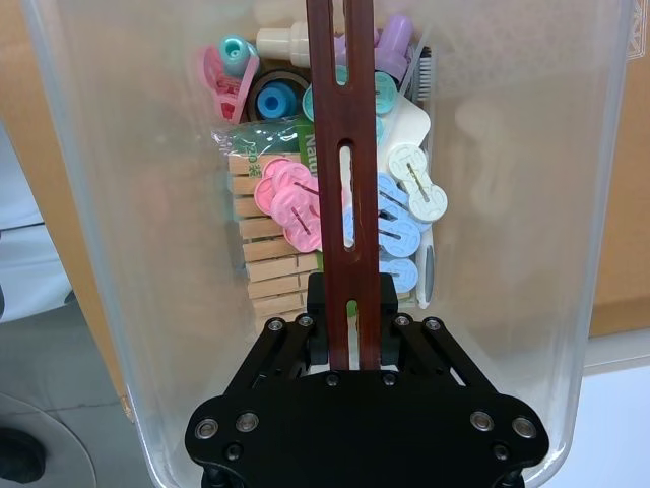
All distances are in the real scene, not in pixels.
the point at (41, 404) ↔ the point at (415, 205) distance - 109.1 cm
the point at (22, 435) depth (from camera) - 96.0 cm
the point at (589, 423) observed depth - 32.7 cm
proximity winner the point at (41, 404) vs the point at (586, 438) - The point at (586, 438)
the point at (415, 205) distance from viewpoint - 25.1 cm
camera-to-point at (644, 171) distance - 30.2 cm
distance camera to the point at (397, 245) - 25.7 cm
